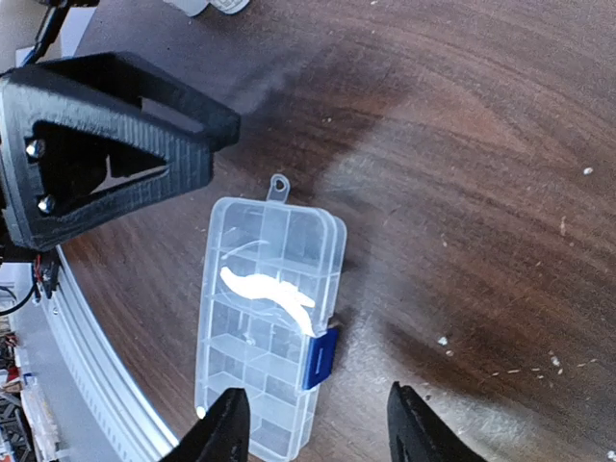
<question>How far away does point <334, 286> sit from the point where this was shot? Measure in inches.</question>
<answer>5.5 in</answer>
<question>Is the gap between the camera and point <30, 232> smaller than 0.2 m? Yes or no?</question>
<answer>yes</answer>
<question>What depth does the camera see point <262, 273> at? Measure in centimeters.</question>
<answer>15.6 cm</answer>
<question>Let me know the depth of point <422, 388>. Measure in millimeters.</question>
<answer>122 mm</answer>
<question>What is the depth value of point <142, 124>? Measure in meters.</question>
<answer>0.091 m</answer>
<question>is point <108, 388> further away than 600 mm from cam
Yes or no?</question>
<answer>no</answer>
